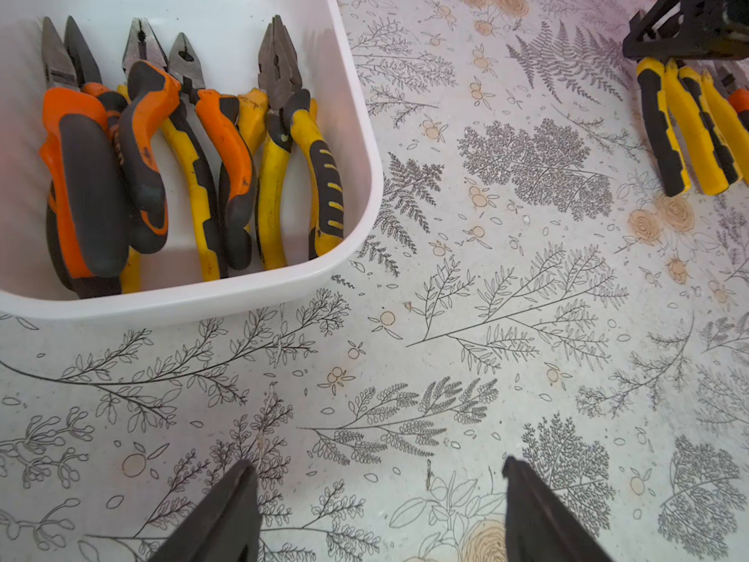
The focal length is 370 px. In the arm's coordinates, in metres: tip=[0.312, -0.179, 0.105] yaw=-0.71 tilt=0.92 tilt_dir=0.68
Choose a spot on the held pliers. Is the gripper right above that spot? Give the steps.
Held pliers: at (661, 124)
Going straight down, the gripper lands at: (348, 460)
Offset right in the image ≈ 0.244 m
Offset up in the image ≈ 0.228 m
Image right, in the arm's axes = (cos(yaw), sin(yaw)) = (cos(-0.71), sin(-0.71)) = (0.758, -0.652)
Image up, in the arm's axes = (-sin(yaw), cos(yaw)) = (0.652, 0.758)
Move = offset right × image right + offset up × image up = 0.244 × (0.758, -0.652) + 0.228 × (0.652, 0.758) = (0.334, 0.014) m
New position = tip + move = (0.312, -0.179) + (0.334, 0.014) = (0.646, -0.165) m
Distance to move = √(0.334² + 0.014²) = 0.334 m
Lined up (within 0.02 m)? 0.334 ≥ 0.02, so no
